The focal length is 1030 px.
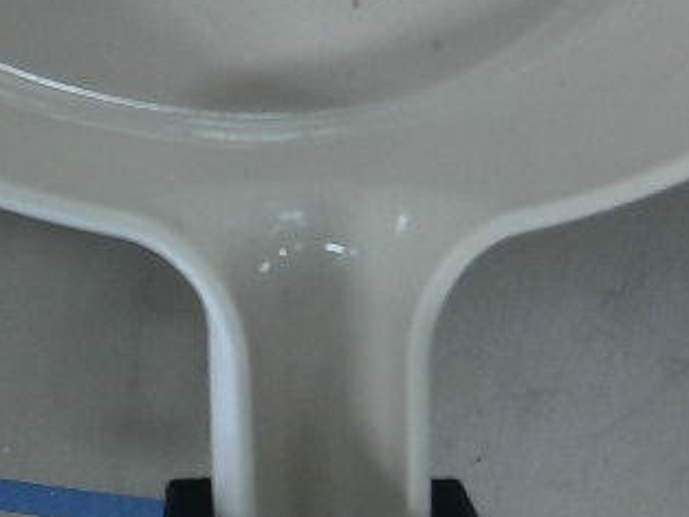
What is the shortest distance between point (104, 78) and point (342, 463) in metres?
0.088

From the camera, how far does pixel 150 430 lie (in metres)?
0.294

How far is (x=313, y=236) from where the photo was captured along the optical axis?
5.95 inches

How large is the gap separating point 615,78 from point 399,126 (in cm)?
3.6

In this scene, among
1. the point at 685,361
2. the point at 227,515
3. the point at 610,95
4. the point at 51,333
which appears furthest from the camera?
the point at 685,361

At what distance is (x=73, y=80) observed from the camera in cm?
18.5

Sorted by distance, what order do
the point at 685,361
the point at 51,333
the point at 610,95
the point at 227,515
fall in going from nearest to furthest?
the point at 227,515 < the point at 610,95 < the point at 51,333 < the point at 685,361

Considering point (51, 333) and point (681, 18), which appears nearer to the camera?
point (681, 18)

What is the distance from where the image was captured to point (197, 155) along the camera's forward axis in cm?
17.0

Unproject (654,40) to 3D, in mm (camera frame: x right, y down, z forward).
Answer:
(52, -37, 181)

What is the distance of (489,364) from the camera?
311 mm

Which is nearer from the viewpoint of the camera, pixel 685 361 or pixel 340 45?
pixel 340 45

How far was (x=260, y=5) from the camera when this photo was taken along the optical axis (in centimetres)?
19.2

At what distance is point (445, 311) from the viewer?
1.002ft

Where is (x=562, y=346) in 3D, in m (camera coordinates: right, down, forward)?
(0.064, 0.026, 0.314)

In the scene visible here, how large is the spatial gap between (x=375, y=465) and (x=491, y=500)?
0.186 m

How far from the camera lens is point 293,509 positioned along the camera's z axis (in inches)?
5.54

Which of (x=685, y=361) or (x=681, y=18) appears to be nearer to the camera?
(x=681, y=18)

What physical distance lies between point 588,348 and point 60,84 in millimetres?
190

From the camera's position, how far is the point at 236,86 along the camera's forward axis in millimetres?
191

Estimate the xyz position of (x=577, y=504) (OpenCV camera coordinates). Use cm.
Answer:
(7.2, 7.6, 32.4)

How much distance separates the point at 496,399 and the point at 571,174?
16.5 centimetres

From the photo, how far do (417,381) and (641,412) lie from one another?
0.651 feet
